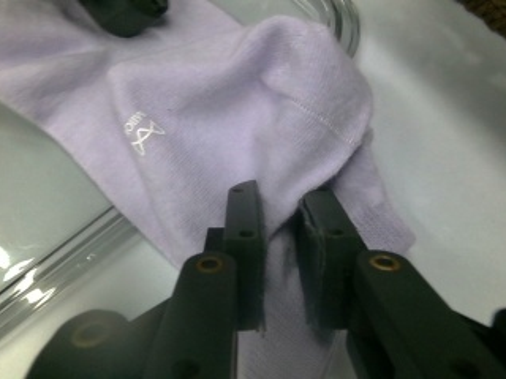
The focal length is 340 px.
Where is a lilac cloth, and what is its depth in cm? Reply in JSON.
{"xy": [203, 106], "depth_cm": 10.0}
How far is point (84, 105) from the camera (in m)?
0.12
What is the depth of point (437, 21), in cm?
13.0
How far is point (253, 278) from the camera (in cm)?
7.0
